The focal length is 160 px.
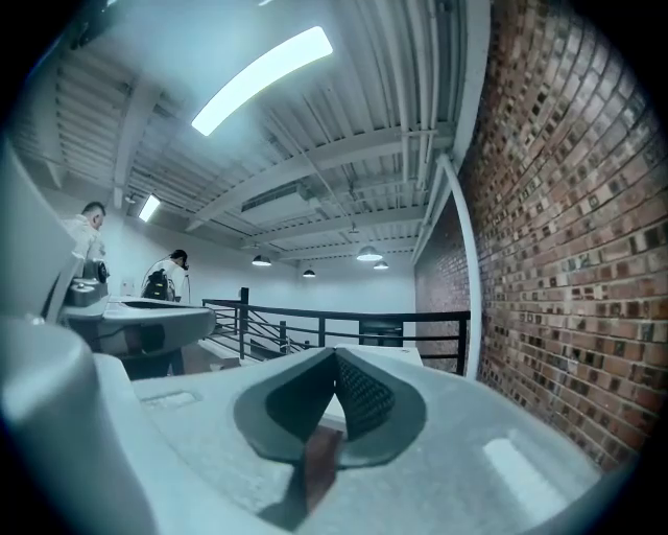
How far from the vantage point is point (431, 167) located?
1.87m

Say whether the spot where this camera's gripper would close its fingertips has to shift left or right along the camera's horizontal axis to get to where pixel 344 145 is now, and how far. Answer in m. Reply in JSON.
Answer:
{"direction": "right", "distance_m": 0.127}

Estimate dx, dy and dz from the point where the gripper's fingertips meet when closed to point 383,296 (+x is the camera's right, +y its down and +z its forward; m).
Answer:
(1.999, 1.093, 6.156)

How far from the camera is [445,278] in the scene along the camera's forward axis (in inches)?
90.76

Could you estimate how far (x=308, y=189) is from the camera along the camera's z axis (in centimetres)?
252.4

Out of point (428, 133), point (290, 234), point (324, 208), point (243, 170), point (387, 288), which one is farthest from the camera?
point (387, 288)

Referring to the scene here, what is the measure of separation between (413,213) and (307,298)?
5670 mm

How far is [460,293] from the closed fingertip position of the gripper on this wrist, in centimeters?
222.0

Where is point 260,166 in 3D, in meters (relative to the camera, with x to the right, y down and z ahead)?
(-1.144, -1.561, 2.051)

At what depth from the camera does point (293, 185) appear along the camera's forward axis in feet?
7.74

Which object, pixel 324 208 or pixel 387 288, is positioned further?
pixel 387 288

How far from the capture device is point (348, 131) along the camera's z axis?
1542 mm

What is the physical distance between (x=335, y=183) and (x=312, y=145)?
2.814 feet

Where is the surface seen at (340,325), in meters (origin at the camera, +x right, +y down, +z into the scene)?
(0.260, 2.552, 6.804)

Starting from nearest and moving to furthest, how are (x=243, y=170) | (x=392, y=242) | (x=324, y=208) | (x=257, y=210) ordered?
(x=243, y=170), (x=257, y=210), (x=324, y=208), (x=392, y=242)

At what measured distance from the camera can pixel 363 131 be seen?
1.54 metres

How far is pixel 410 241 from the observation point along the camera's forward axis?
5.04 m

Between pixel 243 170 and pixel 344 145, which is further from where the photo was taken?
pixel 243 170

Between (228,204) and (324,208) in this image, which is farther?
(324,208)

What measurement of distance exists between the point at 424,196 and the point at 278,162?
107.93 inches

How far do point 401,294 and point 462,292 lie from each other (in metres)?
4.70

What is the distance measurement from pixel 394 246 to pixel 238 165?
4897 mm

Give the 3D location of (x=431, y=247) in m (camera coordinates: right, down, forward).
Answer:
(2.140, -0.469, 3.168)

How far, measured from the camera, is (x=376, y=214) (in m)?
3.40

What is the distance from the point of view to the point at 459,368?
110.2 centimetres

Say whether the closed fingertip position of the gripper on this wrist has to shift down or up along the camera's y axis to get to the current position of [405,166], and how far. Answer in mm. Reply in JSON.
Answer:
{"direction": "up", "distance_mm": 1261}

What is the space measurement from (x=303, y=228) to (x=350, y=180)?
6.542ft
